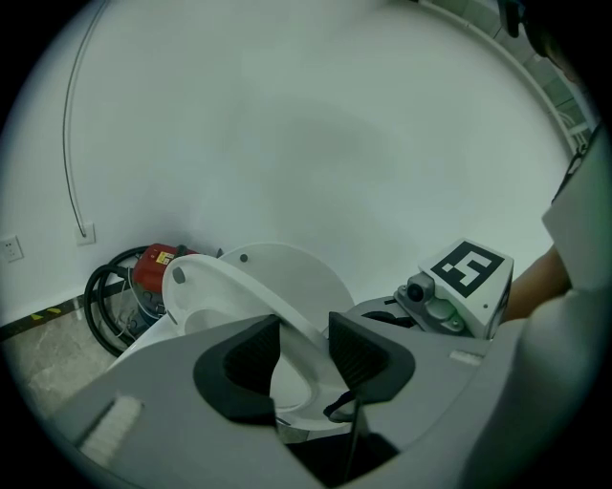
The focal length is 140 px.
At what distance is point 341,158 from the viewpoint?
0.474 metres

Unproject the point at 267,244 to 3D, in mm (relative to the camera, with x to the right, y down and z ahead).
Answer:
(-71, 1, 257)

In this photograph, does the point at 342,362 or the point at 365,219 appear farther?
the point at 365,219

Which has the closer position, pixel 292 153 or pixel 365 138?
pixel 365 138

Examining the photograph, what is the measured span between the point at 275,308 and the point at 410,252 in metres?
0.543

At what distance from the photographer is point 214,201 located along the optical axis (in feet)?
2.253

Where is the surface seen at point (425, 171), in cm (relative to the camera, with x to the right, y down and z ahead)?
(41.8, -25.7, 39.1)

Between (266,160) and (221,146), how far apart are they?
0.246 metres

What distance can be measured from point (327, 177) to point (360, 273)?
0.387 meters

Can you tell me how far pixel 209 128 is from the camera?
42.9 centimetres

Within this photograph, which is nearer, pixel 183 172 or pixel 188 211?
pixel 183 172

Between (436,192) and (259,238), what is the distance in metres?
0.733

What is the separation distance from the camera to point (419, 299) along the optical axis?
0.109 meters

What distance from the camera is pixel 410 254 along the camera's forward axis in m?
0.461

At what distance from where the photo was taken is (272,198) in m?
0.585

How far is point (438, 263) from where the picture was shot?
0.383 ft

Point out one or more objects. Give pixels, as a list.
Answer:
- toilet seat [215, 278]

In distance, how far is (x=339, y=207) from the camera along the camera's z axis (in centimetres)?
51.1
